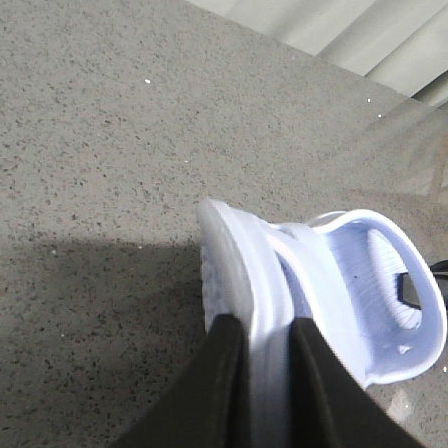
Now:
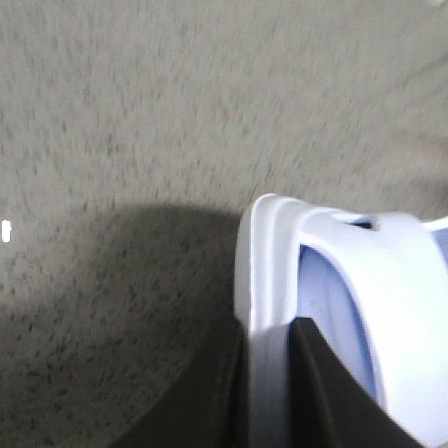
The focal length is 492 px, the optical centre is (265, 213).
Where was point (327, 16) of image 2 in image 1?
[251, 96]
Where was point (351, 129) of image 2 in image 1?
[274, 194]
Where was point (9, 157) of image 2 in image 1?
out of view
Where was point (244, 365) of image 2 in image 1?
on the gripper
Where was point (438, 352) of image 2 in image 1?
hidden
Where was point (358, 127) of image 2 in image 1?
[281, 191]
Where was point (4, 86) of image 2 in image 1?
out of view
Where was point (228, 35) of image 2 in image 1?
[153, 120]
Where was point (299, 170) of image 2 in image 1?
hidden
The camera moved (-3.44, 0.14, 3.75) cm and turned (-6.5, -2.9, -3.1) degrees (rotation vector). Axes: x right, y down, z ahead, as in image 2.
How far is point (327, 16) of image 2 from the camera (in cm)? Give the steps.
Match in image 1: (251, 96)
Lens distortion: small
With the camera's turn undone = (251, 96) rotated by (6.5, 2.9, 3.1) degrees = (284, 35)
Parallax in x = 284 − 327 = -43 px
Pixels from centre = 284 − 265 = 19 px
Depth = (focal length × move right − pixels from centre × move ahead) ÷ parallax = (492 × (-3.44) − 19 × 3.75) ÷ (-43) = (-1692.48 − 71.25) ÷ (-43) = -1763.73 ÷ (-43) = 41.0 cm
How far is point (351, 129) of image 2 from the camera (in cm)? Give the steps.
Match in image 1: (274, 194)
Lens distortion: small
With the camera's turn undone = (274, 194) rotated by (6.5, 2.9, 3.1) degrees = (302, 139)
Parallax in x = 302 − 351 = -49 px
Pixels from centre = 302 − 265 = 37 px
Depth = (focal length × move right − pixels from centre × move ahead) ÷ parallax = (492 × (-3.44) − 37 × 3.75) ÷ (-49) = (-1692.48 − 138.75) ÷ (-49) = -1831.23 ÷ (-49) = 37.4 cm
